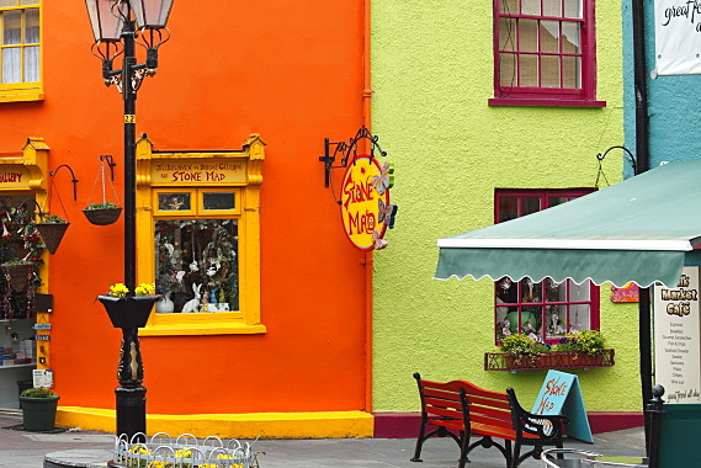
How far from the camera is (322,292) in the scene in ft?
56.7

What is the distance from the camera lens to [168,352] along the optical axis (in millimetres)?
16895

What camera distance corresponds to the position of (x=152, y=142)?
1702 centimetres

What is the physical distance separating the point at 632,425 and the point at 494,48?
5167mm

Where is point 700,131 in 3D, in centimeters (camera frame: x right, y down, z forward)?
(283, -83, 1169)

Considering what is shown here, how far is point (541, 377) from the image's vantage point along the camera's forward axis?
1828cm

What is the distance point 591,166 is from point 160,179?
5513mm

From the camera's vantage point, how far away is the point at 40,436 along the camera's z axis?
16309mm

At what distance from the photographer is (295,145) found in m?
17.3

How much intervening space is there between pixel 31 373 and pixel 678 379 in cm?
919

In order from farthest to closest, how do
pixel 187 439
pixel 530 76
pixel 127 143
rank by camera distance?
1. pixel 530 76
2. pixel 187 439
3. pixel 127 143

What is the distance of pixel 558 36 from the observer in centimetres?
1857

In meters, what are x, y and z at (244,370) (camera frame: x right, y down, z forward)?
(-1.26, 1.62, 17.02)

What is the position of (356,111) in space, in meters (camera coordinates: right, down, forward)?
(0.07, -1.50, 17.57)

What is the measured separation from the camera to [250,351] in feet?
56.0

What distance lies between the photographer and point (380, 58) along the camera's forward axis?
17.6 m

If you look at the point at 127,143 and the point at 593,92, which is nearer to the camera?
the point at 127,143

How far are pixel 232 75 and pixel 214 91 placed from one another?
0.29 metres

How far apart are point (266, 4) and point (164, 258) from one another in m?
3.29

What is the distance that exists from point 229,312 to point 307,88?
286 centimetres

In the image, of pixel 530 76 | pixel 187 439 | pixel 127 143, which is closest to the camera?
pixel 127 143

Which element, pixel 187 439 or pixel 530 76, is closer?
pixel 187 439
